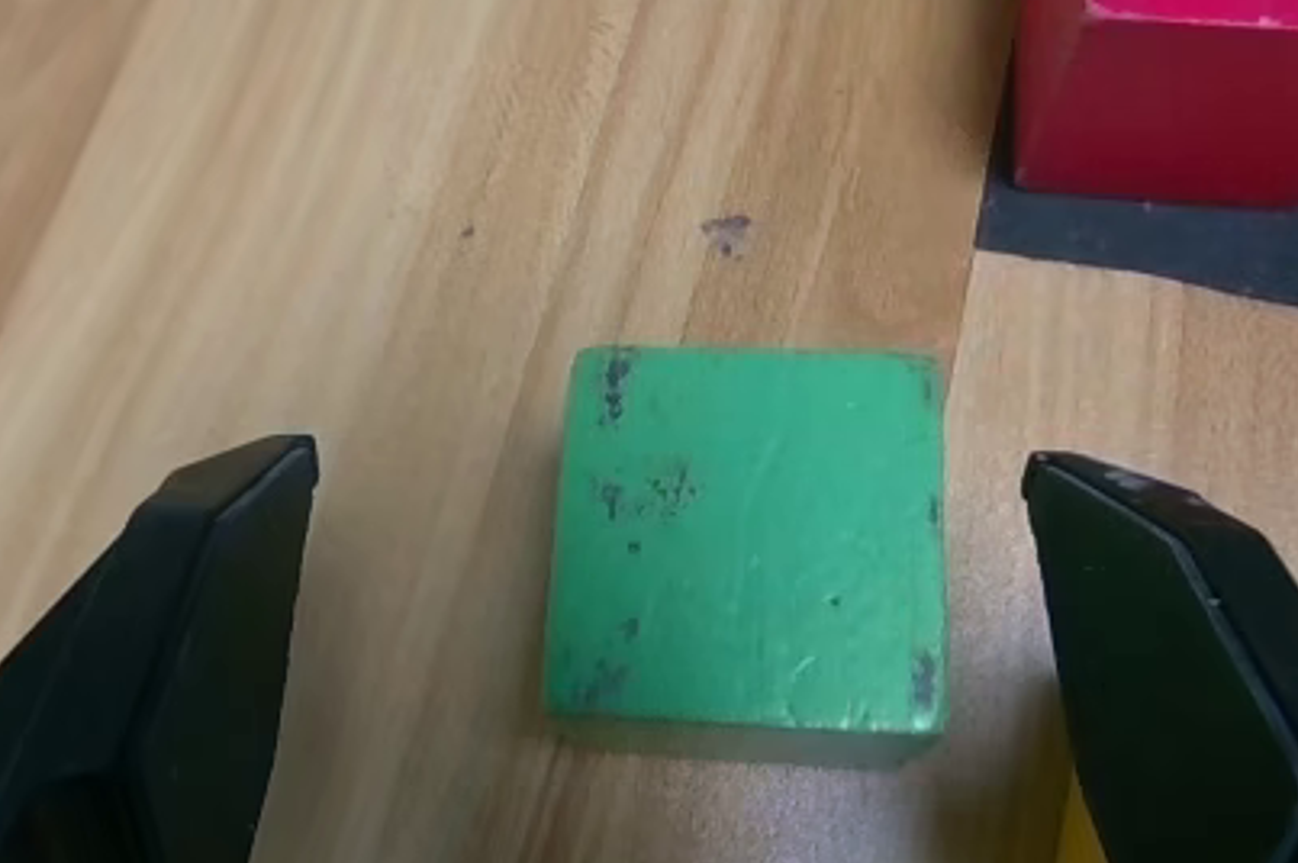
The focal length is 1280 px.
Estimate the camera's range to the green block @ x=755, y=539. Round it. 5 inches
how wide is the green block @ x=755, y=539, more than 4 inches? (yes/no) no
